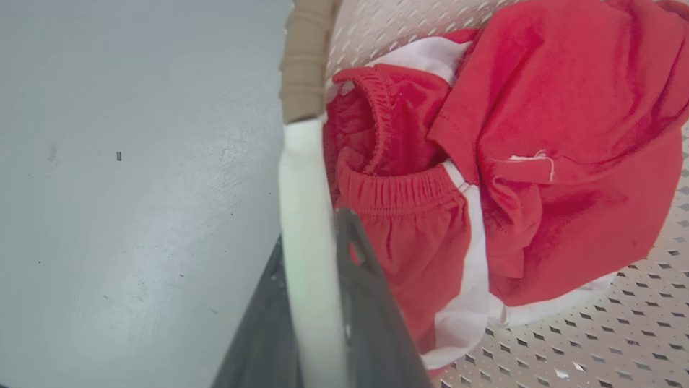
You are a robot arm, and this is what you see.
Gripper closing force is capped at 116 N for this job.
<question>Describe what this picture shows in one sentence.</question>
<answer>Red clothing with white trim lies on a light perforated surface beside a plain grey area, with part of a dark gripper and a pale strip in the foreground.</answer>
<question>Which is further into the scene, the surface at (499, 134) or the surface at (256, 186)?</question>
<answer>The surface at (256, 186).</answer>
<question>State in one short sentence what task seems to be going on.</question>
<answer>The gripper seems to be handling laundry.</answer>
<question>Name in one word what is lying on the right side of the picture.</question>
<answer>Clothes</answer>
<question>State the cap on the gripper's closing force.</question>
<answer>116 N</answer>
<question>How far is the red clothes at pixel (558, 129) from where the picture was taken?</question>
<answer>20.9 centimetres.</answer>
